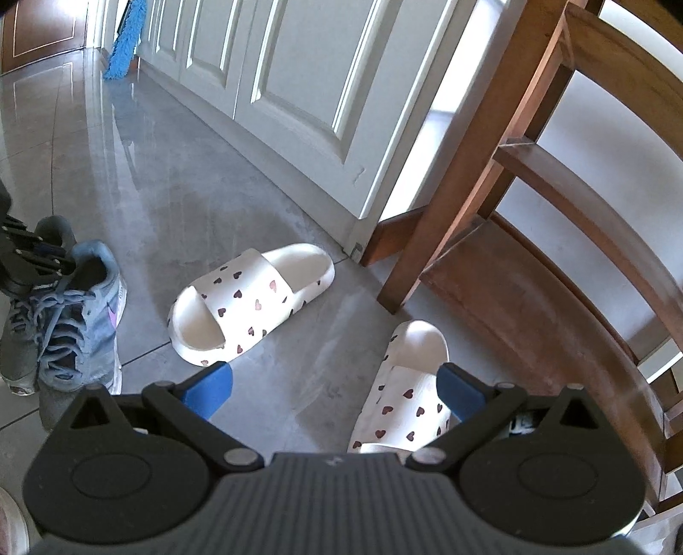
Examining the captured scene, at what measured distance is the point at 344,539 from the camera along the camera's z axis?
3.5 cm

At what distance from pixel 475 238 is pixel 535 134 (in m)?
0.23

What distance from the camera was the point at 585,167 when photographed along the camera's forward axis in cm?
46.0

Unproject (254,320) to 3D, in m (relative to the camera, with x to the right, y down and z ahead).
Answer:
(-0.091, 0.037, 0.345)

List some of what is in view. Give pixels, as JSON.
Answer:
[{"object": "wooden chair", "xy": [551, 176]}]

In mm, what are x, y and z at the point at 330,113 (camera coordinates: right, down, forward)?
(-10, -254, 418)

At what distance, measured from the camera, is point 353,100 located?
38.2cm

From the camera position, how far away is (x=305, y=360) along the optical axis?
38.3 cm

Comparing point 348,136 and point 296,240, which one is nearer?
point 348,136

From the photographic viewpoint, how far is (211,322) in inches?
13.37

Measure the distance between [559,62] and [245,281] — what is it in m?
0.52

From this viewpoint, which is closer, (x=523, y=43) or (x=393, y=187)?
(x=523, y=43)

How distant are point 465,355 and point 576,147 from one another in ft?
1.55

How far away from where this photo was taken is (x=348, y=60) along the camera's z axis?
0.35 meters

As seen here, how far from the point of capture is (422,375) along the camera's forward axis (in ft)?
1.02

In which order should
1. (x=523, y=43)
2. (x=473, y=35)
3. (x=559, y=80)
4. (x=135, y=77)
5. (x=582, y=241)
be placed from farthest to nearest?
(x=135, y=77), (x=582, y=241), (x=559, y=80), (x=473, y=35), (x=523, y=43)

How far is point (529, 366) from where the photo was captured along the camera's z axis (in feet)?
1.13

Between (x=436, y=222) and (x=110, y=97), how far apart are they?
1162 mm
